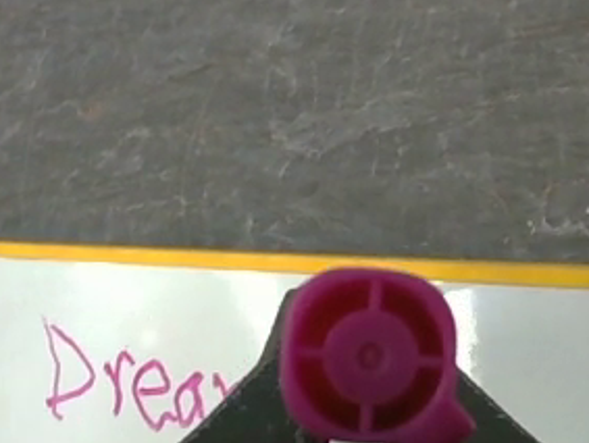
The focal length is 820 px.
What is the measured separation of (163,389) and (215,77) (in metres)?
0.34

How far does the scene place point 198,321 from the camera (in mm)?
283

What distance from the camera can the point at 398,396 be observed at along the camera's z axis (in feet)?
0.24

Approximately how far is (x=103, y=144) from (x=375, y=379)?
55.6 centimetres

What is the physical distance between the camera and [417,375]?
0.07m

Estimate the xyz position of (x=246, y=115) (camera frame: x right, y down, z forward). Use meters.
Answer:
(-0.031, -0.072, 0.557)

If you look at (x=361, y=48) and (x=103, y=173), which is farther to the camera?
(x=103, y=173)

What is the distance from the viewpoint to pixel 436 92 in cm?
49.5

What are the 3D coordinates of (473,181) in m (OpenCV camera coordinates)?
(0.101, -0.022, 0.453)

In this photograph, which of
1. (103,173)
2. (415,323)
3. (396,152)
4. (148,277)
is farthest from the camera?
(103,173)

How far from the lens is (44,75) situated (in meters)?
0.68

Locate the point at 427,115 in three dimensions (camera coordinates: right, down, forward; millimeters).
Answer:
(81, -65, 490)

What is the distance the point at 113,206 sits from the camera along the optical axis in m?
0.57

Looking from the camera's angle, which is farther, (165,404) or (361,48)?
(361,48)

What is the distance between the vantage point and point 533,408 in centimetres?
22.7

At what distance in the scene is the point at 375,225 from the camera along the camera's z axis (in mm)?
469

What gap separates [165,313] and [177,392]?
0.093 ft

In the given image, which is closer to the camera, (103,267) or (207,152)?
(103,267)

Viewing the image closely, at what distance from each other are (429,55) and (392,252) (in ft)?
0.46

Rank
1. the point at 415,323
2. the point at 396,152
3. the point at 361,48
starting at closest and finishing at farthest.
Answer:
1. the point at 415,323
2. the point at 396,152
3. the point at 361,48

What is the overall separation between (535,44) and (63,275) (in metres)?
0.31

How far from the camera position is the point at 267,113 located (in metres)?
0.55

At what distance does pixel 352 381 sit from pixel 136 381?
0.24 metres
